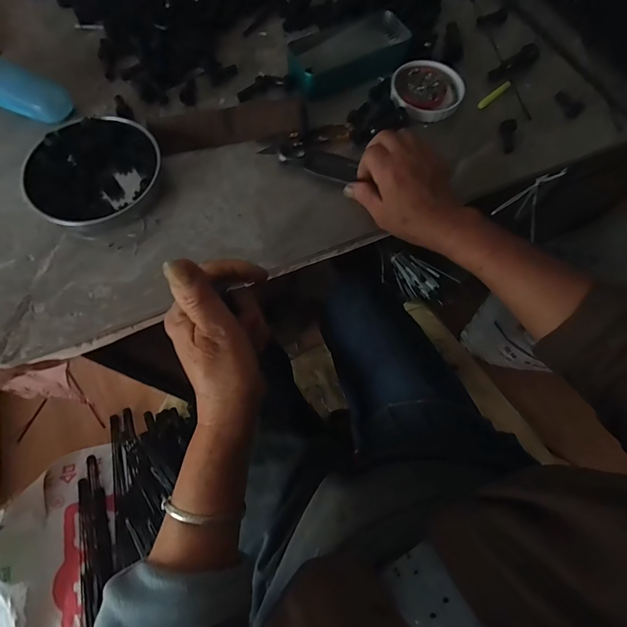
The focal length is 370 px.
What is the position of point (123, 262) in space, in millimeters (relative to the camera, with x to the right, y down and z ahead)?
(-198, -53, 384)

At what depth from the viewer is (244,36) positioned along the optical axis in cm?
51.1

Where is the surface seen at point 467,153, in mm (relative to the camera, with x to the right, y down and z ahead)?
(186, -193, 444)

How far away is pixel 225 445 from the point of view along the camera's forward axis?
0.811 feet

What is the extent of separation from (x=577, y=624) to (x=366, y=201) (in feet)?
1.16

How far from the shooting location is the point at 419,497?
0.34 metres

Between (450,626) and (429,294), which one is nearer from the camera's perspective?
(450,626)

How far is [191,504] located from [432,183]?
34.0 cm

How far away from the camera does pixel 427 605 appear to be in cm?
22.2

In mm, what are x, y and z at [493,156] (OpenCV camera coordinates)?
(219, -191, 449)

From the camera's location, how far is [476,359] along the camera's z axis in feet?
3.79

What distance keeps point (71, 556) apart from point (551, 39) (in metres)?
1.50

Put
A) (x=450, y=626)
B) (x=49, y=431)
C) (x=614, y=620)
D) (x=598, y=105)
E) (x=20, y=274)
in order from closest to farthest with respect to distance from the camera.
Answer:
(x=614, y=620), (x=450, y=626), (x=20, y=274), (x=598, y=105), (x=49, y=431)

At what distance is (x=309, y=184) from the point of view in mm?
417

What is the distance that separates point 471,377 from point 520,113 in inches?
34.53

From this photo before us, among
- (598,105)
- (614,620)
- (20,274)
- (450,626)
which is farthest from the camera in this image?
(598,105)

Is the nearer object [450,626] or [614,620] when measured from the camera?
[614,620]

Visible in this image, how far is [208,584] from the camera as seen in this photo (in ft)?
0.75

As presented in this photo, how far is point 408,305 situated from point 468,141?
0.79 m

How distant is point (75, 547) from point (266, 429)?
2.952 ft

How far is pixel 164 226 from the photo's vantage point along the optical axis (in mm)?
398

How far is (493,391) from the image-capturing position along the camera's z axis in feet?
3.74

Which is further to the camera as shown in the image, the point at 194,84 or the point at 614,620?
the point at 194,84
